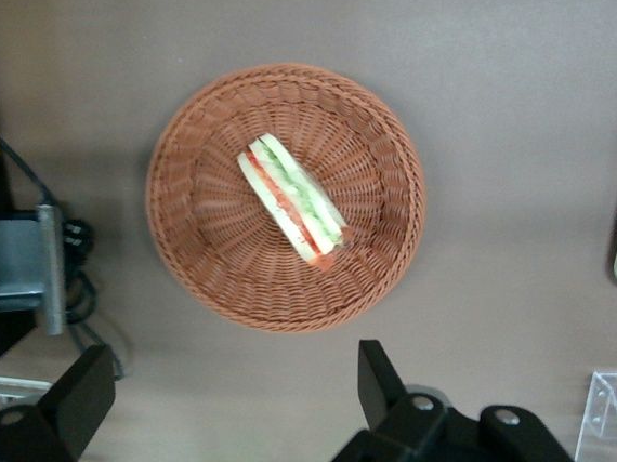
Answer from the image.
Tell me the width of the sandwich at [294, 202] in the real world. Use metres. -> Roughly 0.053 m.
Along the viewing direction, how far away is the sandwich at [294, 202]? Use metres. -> Roughly 0.394 m.
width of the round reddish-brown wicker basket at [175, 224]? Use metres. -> Roughly 0.287 m.
